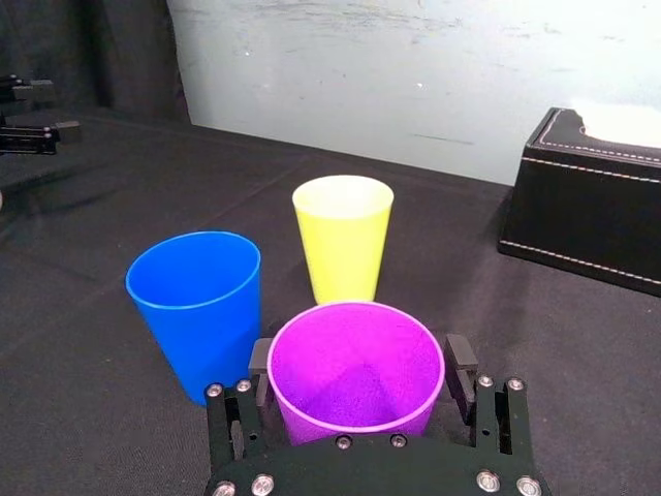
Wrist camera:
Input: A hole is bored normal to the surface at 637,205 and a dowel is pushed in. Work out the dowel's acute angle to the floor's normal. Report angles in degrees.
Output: 88
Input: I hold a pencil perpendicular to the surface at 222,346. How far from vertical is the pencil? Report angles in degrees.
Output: 81
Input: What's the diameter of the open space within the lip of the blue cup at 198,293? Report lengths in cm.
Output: 6.1
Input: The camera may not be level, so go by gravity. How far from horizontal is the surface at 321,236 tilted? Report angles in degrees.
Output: 84
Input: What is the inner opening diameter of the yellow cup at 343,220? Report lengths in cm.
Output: 5.8
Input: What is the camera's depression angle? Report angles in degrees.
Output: 33
